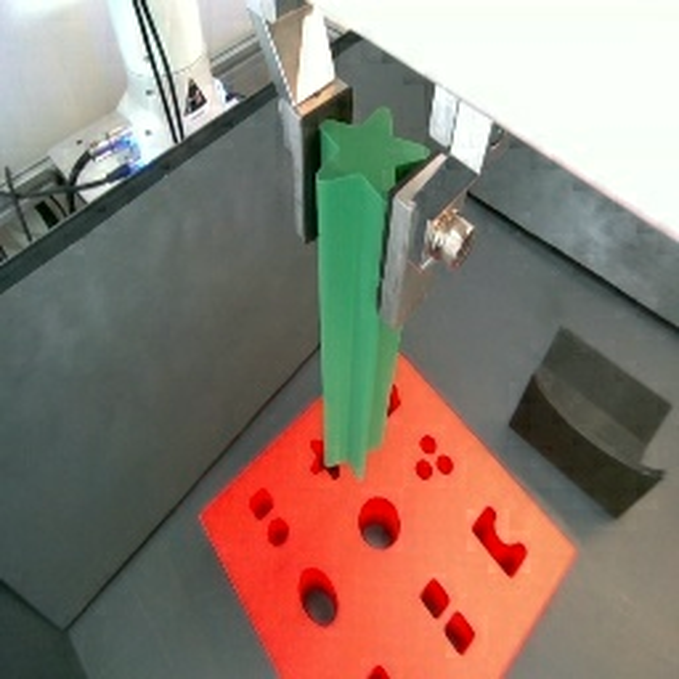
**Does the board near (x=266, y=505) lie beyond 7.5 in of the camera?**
Yes.

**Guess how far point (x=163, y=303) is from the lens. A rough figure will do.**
16 in.

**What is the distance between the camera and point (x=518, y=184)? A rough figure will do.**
23 in.

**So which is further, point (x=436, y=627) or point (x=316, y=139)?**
Point (x=436, y=627).

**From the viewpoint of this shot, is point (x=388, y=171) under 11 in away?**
Yes.

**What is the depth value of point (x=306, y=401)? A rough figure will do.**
19 in.

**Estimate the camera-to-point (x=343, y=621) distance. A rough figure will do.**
13 in.

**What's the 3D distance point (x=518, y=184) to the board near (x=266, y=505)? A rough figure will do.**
19 in.

